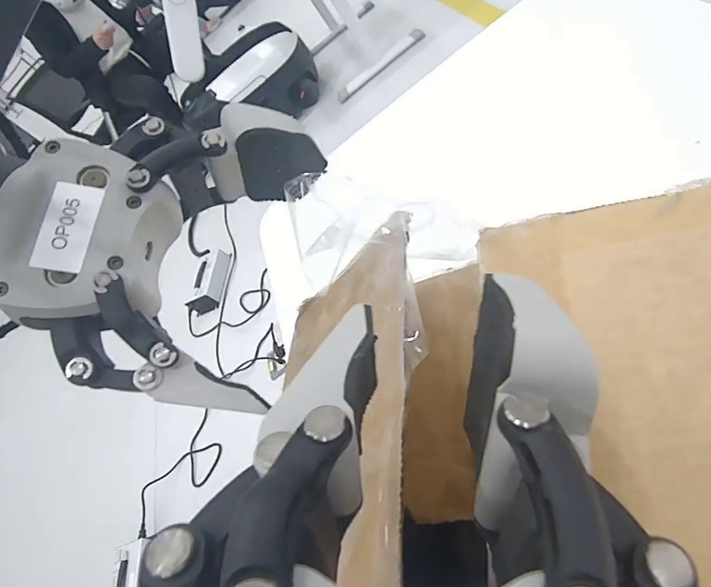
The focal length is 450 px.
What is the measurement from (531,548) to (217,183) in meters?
0.202

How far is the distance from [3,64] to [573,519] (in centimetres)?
15.0

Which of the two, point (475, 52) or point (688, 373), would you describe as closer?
point (688, 373)

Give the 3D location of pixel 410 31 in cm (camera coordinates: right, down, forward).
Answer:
(23.9, -123.0, 210.7)

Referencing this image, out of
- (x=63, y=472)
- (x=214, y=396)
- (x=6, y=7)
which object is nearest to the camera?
(x=6, y=7)

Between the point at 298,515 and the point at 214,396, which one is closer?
the point at 298,515

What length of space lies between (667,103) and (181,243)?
2.203 metres

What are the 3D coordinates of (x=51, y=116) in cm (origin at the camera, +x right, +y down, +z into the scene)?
(-151.7, -87.3, 242.0)

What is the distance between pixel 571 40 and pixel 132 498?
175.5cm

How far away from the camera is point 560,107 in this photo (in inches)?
17.96

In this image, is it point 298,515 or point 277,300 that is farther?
point 277,300

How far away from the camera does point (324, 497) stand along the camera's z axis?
79mm

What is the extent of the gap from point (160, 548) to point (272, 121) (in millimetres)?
172

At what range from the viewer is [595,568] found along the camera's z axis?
0.054 meters

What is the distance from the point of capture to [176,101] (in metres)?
2.267

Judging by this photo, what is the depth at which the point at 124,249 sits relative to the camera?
0.622 feet

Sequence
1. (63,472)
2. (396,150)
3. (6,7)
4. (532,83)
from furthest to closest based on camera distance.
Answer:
1. (63,472)
2. (396,150)
3. (532,83)
4. (6,7)

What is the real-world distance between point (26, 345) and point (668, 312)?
3248mm

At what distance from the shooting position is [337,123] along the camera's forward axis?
205.0 cm

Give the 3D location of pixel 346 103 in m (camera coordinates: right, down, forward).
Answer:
(-0.057, -0.870, 2.107)

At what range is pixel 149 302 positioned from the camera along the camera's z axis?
0.200m

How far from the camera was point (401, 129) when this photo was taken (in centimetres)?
61.7

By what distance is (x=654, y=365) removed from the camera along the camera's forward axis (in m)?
0.133
